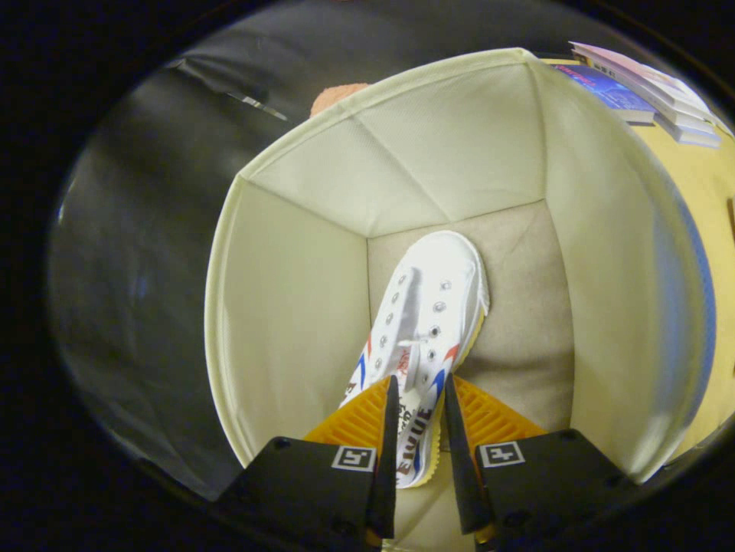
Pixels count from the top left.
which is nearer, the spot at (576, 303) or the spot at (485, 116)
The spot at (485, 116)

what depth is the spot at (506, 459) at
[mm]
Around 48 millimetres

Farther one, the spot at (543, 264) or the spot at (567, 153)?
The spot at (543, 264)

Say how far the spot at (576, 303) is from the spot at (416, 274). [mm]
Around 119 millimetres

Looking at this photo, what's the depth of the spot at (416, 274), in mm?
Around 181 millimetres

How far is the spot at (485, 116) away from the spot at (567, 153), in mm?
Around 48 millimetres

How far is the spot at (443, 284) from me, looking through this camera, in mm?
Around 165 millimetres

